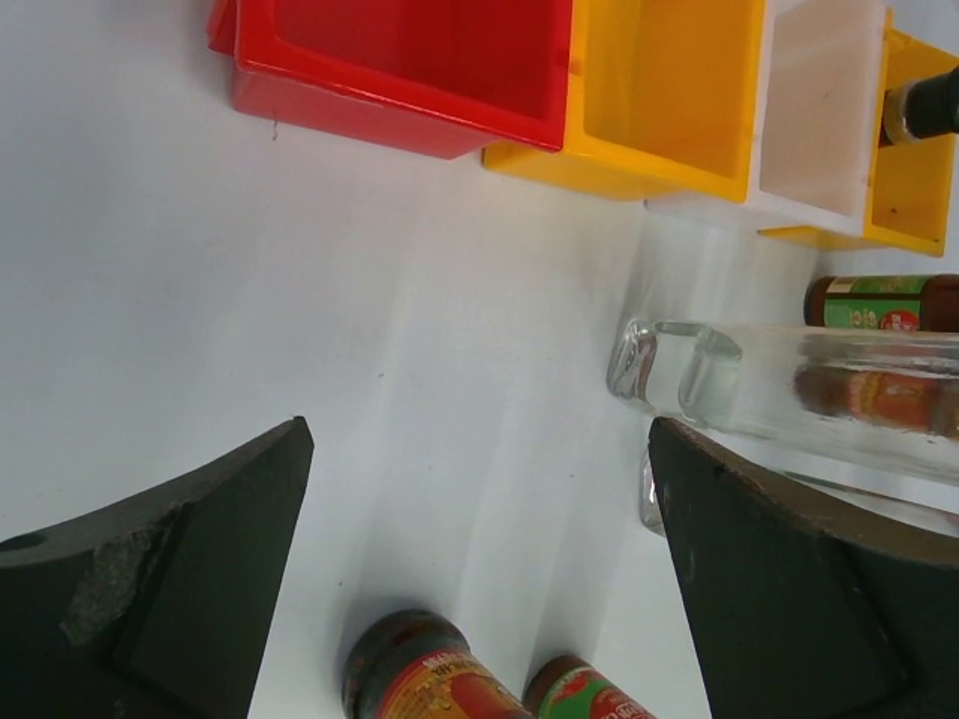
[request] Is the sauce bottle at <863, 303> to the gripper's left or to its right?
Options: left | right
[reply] right
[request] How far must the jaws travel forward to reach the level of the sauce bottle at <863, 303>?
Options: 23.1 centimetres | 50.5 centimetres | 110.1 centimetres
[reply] 23.1 centimetres
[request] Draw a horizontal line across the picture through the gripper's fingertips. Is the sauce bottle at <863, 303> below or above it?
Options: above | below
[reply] above
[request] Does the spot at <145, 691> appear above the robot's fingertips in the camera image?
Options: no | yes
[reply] no
